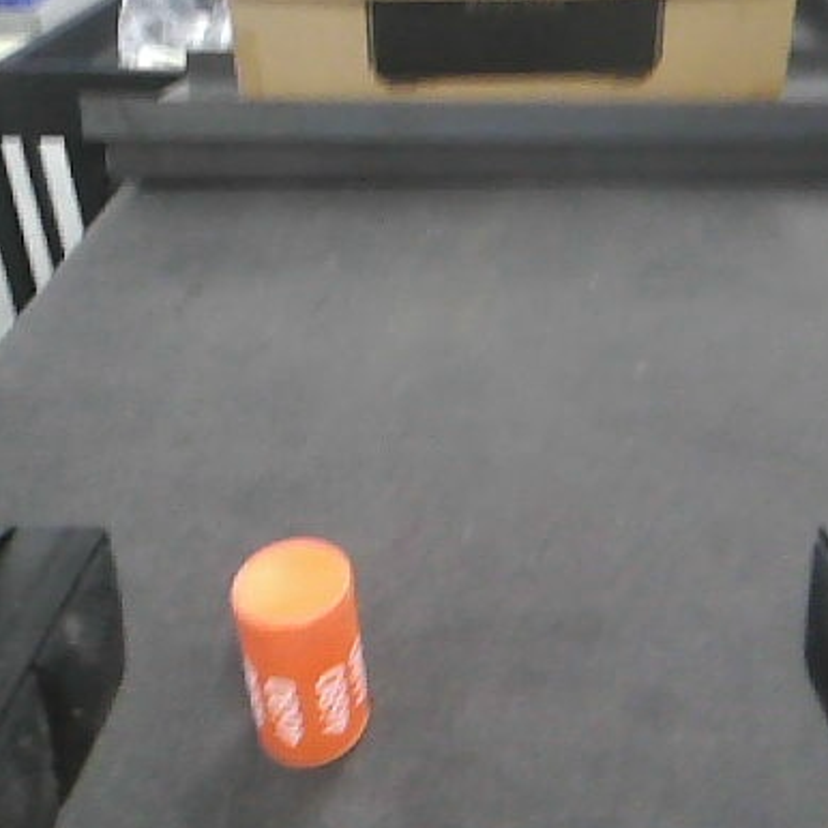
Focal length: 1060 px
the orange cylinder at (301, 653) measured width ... 45 mm
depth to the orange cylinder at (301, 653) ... 395 mm
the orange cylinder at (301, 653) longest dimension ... 90 mm
